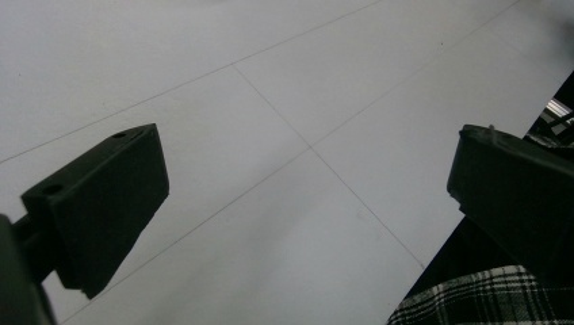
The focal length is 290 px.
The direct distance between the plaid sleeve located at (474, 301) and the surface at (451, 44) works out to 26.2 cm.
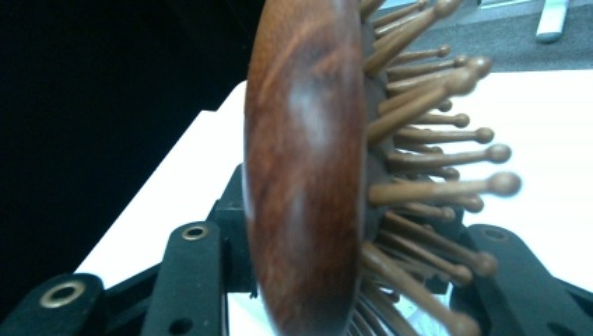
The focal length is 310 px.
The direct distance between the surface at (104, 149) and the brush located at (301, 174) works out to 112.6 cm.
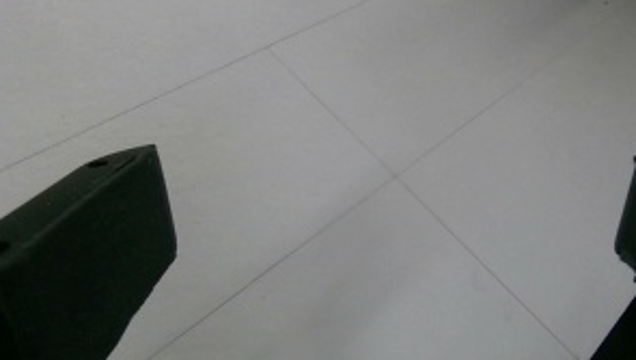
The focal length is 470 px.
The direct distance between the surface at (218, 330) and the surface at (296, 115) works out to 10.1 cm.
